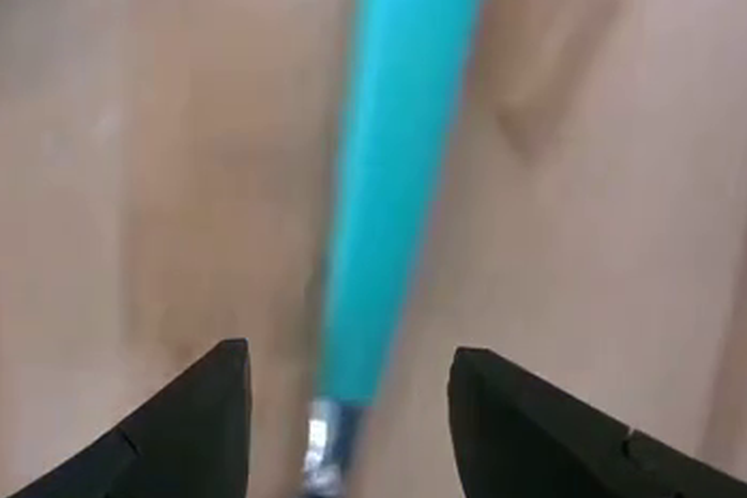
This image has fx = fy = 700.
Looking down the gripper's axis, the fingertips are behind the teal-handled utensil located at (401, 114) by 1.3 cm.
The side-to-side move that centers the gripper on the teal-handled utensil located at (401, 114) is 0.7 cm to the right.
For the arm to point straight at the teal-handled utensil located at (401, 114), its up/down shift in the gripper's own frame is 3.8 cm up.
